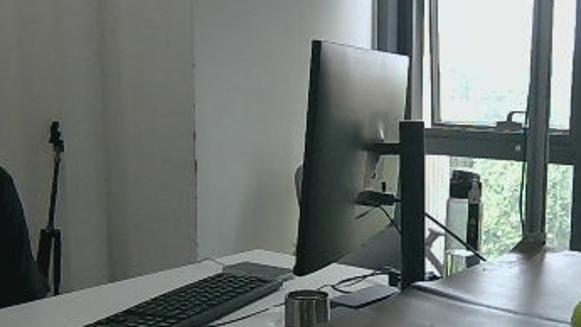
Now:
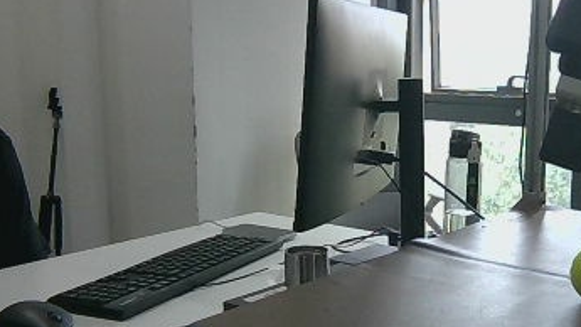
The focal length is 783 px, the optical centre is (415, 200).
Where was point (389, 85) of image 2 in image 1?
[391, 127]
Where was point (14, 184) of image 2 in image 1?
[13, 222]
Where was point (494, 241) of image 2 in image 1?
[494, 285]
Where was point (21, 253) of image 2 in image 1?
[19, 292]
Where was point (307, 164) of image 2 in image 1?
[308, 206]
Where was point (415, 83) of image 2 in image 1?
[416, 126]
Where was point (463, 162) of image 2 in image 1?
[464, 203]
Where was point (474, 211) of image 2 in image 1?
[474, 252]
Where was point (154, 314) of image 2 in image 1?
out of view
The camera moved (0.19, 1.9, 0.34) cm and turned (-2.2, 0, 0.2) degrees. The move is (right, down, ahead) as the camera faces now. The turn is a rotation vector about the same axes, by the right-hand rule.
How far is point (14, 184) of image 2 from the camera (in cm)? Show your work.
Match in image 1: (13, 222)
Lens distortion: small
With the camera's turn undone = (13, 222) rotated by (2.2, 0, -0.2) degrees = (13, 193)
Parallax in y = 193 - 184 = 9 px, too small to triangulate
Depth by eye ≈ 140.4 cm
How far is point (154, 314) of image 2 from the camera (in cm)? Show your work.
Match in image 1: out of view, so can't triangulate
Depth by eye ≈ 113.1 cm
